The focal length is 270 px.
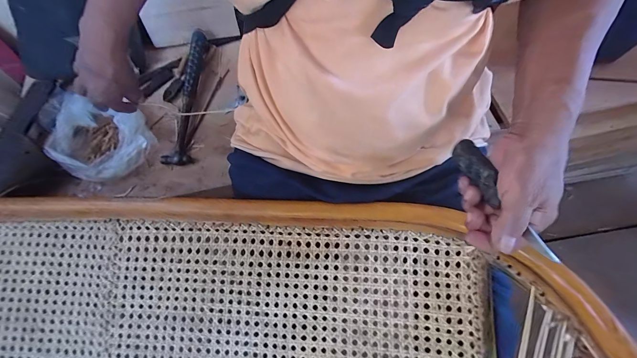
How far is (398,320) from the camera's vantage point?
0.346 meters

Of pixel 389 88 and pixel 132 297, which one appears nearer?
pixel 389 88

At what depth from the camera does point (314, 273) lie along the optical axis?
0.368m

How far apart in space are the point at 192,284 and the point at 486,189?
390mm

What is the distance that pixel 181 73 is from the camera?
588 mm

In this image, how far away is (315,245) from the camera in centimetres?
37.2

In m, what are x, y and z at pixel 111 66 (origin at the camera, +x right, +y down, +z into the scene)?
(-0.273, -0.149, 0.359)

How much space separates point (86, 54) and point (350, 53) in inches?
13.83

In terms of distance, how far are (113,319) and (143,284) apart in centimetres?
6.3

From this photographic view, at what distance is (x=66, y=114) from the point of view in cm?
50.7

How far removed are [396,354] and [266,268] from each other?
0.198 meters

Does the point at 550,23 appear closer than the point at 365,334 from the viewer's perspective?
Yes

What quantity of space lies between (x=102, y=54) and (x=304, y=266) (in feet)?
1.241

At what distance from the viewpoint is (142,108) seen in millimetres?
538

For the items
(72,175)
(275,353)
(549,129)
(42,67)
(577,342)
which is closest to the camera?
(549,129)

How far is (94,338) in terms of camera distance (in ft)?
1.240

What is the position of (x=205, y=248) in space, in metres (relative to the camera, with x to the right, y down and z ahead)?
(-0.160, 0.099, 0.384)

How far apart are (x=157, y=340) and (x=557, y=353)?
48.4 cm

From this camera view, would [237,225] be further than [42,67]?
No

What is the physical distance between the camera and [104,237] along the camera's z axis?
39.4 centimetres

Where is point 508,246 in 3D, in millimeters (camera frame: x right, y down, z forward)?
(176, 62, 251)

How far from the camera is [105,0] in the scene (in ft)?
1.105

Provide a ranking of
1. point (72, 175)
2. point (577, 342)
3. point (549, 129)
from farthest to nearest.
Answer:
1. point (72, 175)
2. point (577, 342)
3. point (549, 129)
